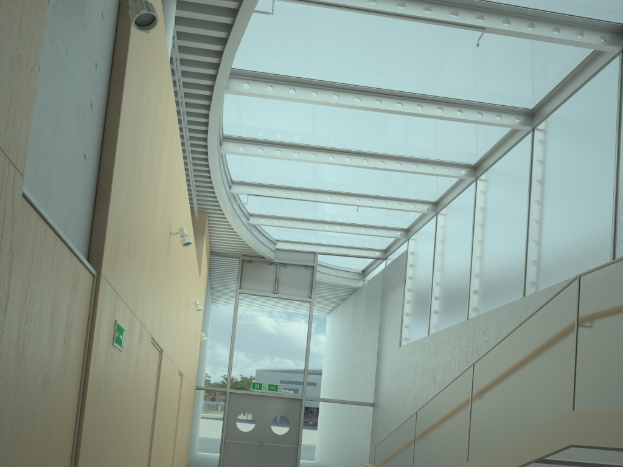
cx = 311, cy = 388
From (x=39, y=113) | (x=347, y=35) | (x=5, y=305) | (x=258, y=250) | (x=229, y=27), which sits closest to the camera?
(x=5, y=305)

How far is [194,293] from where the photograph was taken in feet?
30.6

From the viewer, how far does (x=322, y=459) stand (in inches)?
536

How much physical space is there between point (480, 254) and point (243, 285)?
6.69 m

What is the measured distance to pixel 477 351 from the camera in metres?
8.47

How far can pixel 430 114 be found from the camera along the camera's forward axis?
7.24m

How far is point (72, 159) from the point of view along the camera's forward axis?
2.22 m

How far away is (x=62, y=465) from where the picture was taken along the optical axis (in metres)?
2.38

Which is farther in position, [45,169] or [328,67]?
[328,67]

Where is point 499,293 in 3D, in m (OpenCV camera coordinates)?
(2.92, -1.47, 8.02)

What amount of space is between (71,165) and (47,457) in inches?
49.1

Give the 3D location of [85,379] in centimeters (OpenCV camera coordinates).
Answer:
(-112, -4, 257)

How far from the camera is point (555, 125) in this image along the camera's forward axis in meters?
7.02

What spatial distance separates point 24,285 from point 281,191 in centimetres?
933

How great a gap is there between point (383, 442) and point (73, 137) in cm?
637

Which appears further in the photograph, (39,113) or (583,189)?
(583,189)

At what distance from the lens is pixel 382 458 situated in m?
7.88

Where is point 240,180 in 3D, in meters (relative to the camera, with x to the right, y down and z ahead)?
(-1.38, -4.05, 10.10)

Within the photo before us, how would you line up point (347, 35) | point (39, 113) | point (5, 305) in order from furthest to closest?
point (347, 35)
point (39, 113)
point (5, 305)

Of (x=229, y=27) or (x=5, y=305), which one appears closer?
(x=5, y=305)

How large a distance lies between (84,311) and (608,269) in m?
3.31

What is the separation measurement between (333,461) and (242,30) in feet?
33.4

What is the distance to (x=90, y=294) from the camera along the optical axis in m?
2.56
